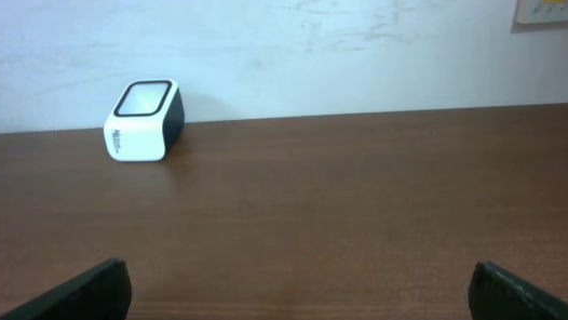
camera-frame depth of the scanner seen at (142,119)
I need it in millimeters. 510
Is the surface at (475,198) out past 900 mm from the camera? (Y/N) N
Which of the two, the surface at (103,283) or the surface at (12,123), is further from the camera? surface at (12,123)
